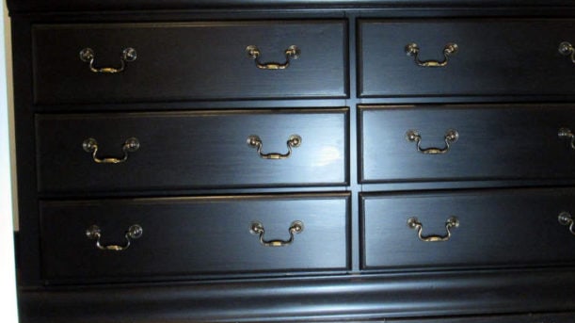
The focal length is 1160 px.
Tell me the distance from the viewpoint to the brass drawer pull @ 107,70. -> The camera is 2.58 metres from the brass drawer pull @ 107,70.
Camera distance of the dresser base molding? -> About 2.65 metres from the camera.
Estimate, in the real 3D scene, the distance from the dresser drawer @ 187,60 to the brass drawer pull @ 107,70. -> Best guess: 0.18 metres.
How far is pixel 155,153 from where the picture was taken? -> About 2.60 metres.
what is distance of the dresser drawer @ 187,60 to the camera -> Somewhere near 2.59 metres.
